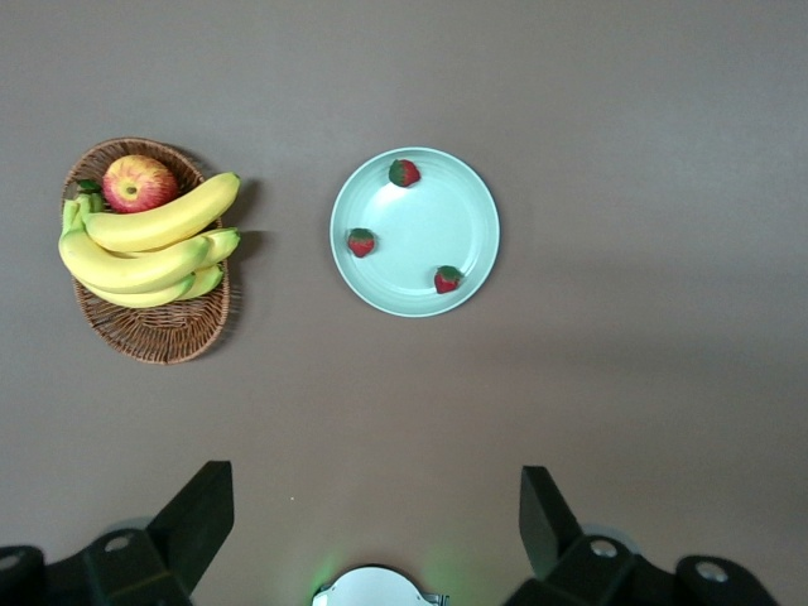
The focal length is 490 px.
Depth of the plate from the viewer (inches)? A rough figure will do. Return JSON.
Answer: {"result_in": 23}
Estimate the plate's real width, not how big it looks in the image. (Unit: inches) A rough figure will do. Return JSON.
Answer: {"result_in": 8}
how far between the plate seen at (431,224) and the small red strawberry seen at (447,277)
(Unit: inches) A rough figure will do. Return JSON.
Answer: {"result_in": 3}
